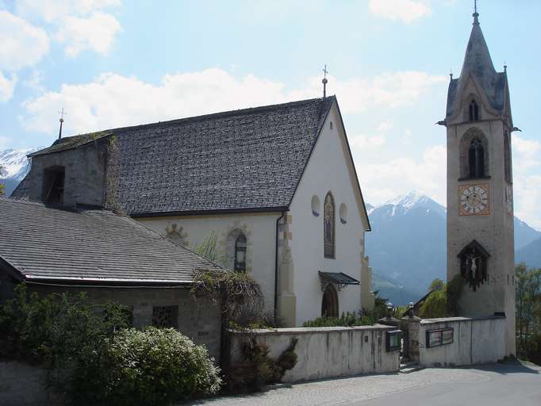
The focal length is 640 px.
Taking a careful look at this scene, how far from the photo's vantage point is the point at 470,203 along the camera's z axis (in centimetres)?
3900

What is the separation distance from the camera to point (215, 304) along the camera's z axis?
1544 cm

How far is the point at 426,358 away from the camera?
2338 cm

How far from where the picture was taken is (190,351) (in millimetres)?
13031

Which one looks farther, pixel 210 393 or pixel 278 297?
pixel 278 297

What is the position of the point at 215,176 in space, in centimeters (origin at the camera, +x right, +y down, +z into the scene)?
(-232, -112, 2670)

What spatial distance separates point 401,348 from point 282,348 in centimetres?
779

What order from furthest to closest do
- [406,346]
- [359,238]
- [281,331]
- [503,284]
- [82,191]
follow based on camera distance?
[503,284]
[359,238]
[406,346]
[82,191]
[281,331]

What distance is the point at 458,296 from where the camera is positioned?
124 feet

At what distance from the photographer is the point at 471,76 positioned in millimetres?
40781

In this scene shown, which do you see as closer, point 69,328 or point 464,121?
point 69,328

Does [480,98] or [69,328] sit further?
[480,98]

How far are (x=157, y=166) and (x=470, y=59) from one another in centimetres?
2374

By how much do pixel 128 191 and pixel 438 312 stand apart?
19.3 metres

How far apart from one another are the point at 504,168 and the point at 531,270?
29.5 metres

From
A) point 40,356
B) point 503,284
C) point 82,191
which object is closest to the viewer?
point 40,356

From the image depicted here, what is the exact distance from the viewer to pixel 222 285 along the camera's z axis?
15055 mm

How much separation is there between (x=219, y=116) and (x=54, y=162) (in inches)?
432

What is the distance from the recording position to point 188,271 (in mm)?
15117

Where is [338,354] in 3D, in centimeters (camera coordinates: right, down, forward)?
(195, 436, 1822)

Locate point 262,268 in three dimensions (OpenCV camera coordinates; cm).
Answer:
(-32, 249, 2417)

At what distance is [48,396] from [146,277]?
3.19 m

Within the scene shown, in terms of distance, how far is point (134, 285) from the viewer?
13.1 metres
